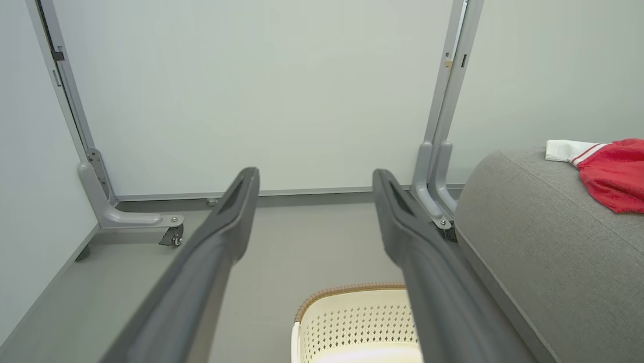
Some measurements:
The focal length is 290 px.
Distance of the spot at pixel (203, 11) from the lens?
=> That's 0.616 m.
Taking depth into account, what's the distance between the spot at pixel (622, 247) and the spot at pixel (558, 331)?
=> I get 0.165 m.
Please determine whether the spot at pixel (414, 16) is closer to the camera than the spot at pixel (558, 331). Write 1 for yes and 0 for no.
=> 0
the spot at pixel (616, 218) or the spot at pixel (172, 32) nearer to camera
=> I'd say the spot at pixel (616, 218).
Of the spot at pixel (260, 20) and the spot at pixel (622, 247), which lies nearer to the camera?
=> The spot at pixel (622, 247), it seems.
